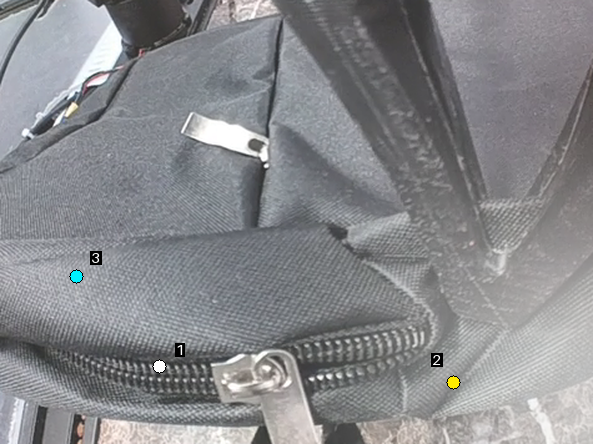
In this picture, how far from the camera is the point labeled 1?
75 millimetres
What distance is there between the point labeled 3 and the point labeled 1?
24 millimetres
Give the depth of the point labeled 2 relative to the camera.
74 millimetres
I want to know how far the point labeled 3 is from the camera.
77 millimetres
